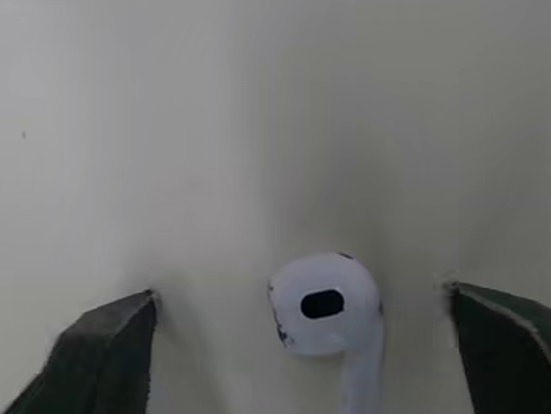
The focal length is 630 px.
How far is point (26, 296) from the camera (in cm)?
10.3
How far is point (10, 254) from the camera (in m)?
0.101
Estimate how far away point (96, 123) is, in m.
0.093
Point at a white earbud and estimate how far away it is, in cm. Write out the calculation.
Position in the image: (325, 299)
Endpoints: (290, 350), (383, 329)
Apparent size = √((383 − 290)² + (350 − 329)²) = 95 px
Physical size ≈ 1.6 cm
Depth = focal length × physical size / apparent size = 630 × 1.6 / 95 = 10.6 cm
